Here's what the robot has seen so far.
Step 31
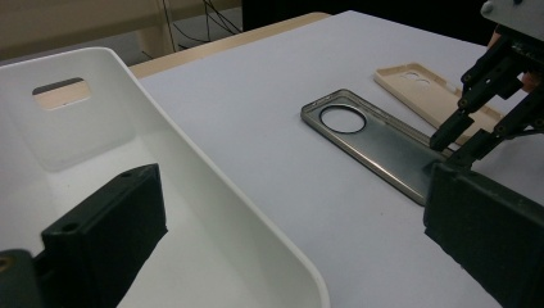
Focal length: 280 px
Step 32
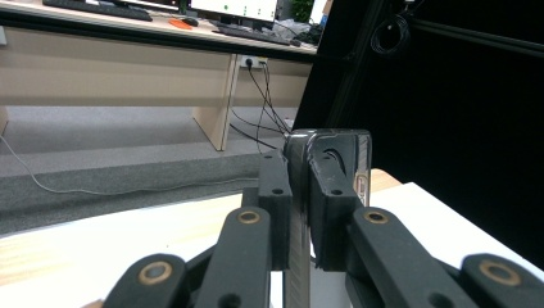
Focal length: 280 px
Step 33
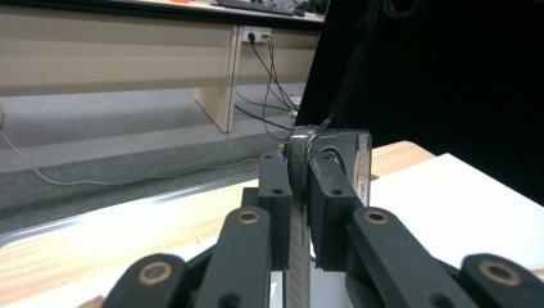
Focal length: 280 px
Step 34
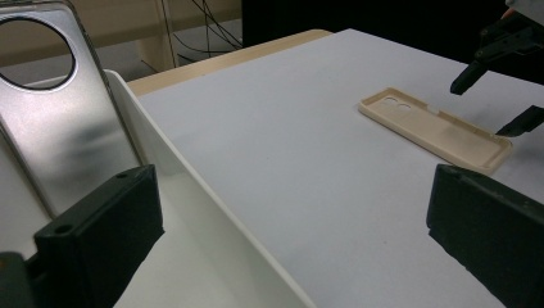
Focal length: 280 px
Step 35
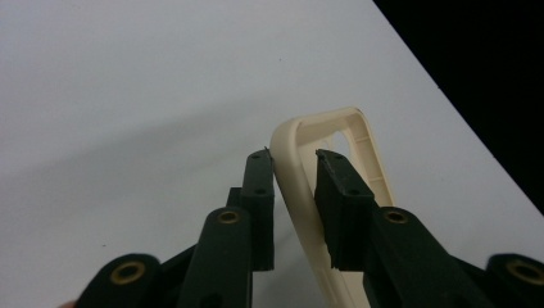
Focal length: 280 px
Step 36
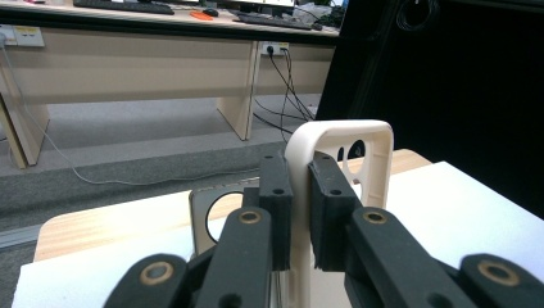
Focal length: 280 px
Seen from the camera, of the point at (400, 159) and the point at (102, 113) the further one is the point at (102, 113).
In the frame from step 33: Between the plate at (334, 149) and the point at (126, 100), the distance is 88.3 inches.
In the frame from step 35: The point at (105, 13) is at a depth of 8.7 inches.
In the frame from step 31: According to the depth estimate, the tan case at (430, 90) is 14.8 inches from the camera.
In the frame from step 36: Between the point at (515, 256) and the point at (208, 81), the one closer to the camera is the point at (515, 256).
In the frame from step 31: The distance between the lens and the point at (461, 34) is 37.9 inches.
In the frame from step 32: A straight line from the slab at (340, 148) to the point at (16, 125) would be 89.3 inches long.
